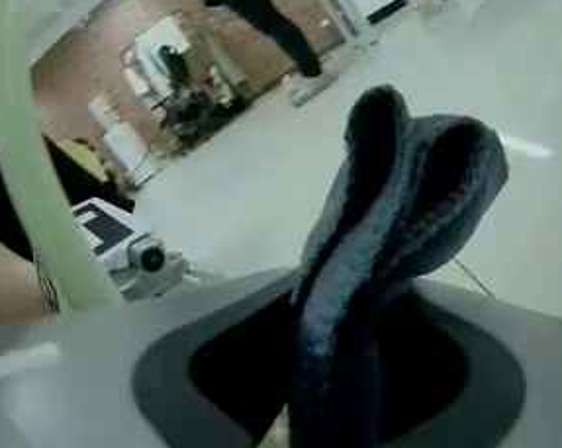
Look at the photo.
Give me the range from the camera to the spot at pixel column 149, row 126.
388.5 centimeters
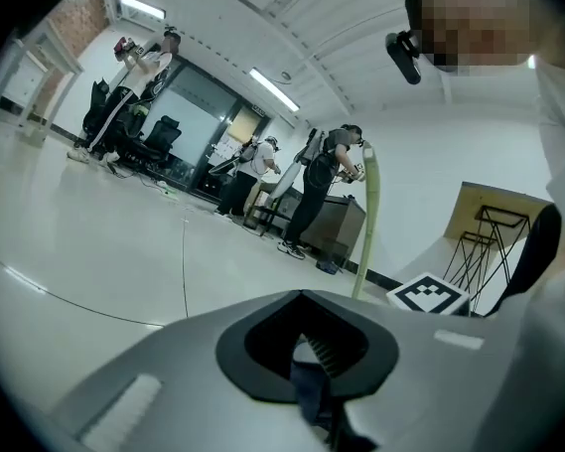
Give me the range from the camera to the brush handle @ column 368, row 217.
21.9 centimeters
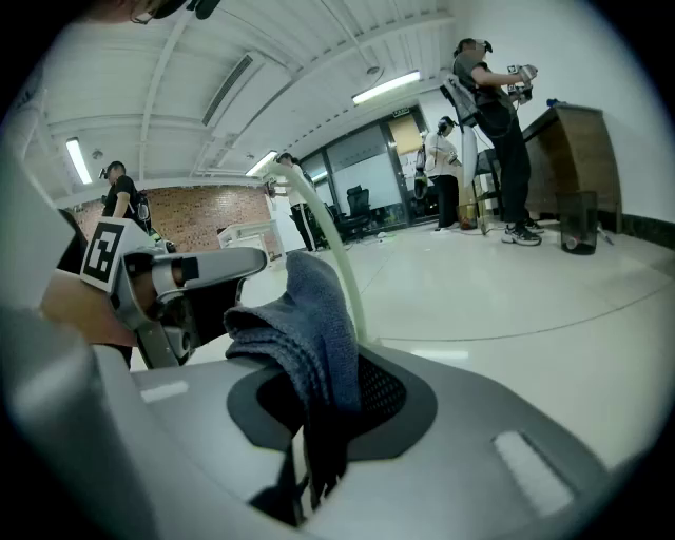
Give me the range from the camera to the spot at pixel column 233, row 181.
391.9 centimeters
